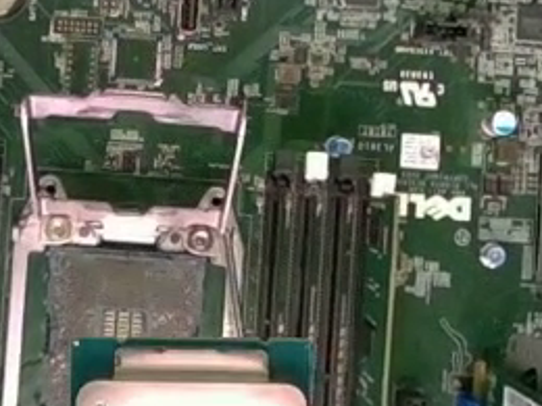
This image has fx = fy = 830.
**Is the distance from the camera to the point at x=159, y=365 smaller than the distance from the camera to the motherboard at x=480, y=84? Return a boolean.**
true

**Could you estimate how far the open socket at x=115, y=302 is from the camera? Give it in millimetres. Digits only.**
272

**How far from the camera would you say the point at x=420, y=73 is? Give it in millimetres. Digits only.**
284

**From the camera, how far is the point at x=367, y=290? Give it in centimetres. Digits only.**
27.3

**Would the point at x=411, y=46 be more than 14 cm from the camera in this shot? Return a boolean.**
true

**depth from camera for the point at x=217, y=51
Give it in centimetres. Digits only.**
27.4

